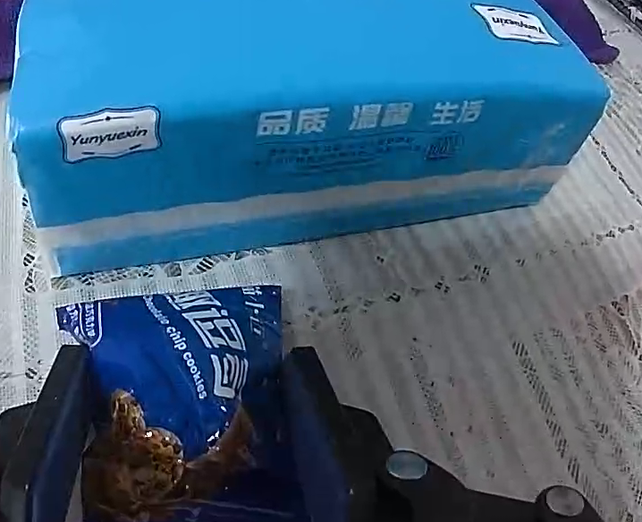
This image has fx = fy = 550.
**Of the point at (607,283) and the point at (236,211), which has the smaller depth?**
The point at (236,211)

**depth from camera for the point at (137,465)**
3.8 in

**At what distance from the camera does the point at (74,50) appear?**
3.9 in

**how far away is the point at (236,211) from the point at (607,283)**
4.9 in

**Find the depth of the point at (578,253).**
6.8 in

